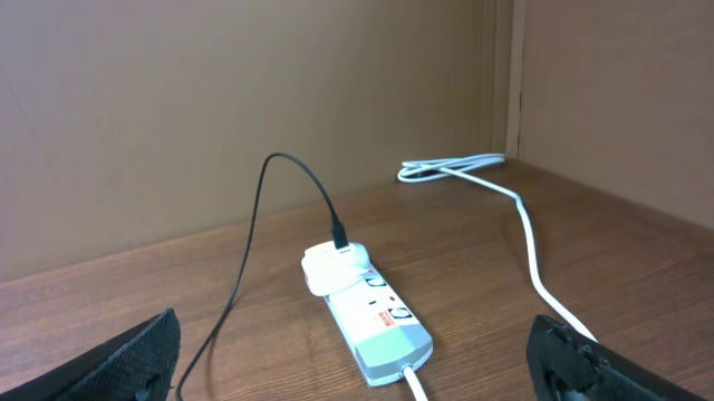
Does the white plug near <336, 267> lie left or right of the jaws?
left
Report the distance the white plug near <336, 267> lies ahead of the fingertips along the gripper's heading.
about 9.2 inches
